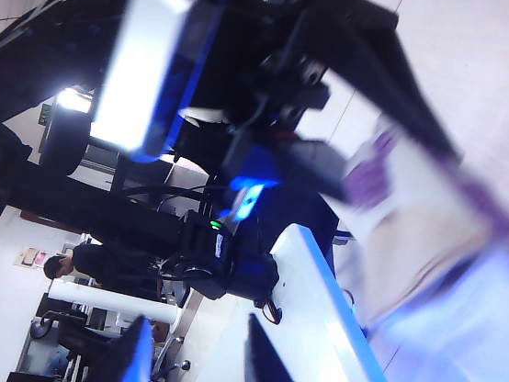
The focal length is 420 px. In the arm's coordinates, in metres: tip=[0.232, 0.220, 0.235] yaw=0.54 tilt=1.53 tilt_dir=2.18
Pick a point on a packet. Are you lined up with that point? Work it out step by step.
Packet: pixel (405, 207)
Spot straight below the gripper: right of the picture
Error right in the picture: about 0.022 m (measured in the arm's xy plane; from this camera angle, the point appears left of the landing spot)
Error up in the picture: about 0.047 m
Picture right, in the arm's axes = (cos(yaw), sin(yaw)) = (cos(0.54), sin(0.54)) = (0.858, 0.514)
Picture up, in the arm's axes = (-sin(yaw), cos(yaw)) = (-0.514, 0.858)
Move = error right * picture right + error up * picture up = 0.022 * (0.858, 0.514) + 0.047 * (-0.514, 0.858) = (-0.005, 0.052) m
Target = tip + move = (0.232, 0.220) + (-0.005, 0.052) = (0.227, 0.272) m
Length of the move = sqrt((-0.005)^2 + 0.052^2) = 0.052 m
Lined up (within 0.02 m)? 0.052 >= 0.02, so no
